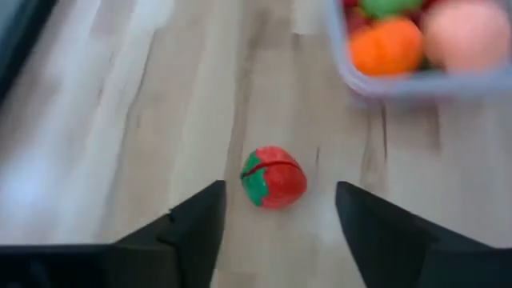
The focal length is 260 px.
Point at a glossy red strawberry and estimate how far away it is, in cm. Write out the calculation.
Pixel: (273, 176)
Opposite edges: (255, 149), (287, 205)
Size in pixels = √((287 - 255)² + (205 - 149)²) = 64 px
True size ≈ 4.5 cm
Distance from the camera = focal length × true size / size in pixels = 260 × 4.5 / 64 = 18.3 cm
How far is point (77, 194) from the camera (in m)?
0.220
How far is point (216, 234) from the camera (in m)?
0.088
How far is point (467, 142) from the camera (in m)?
0.211
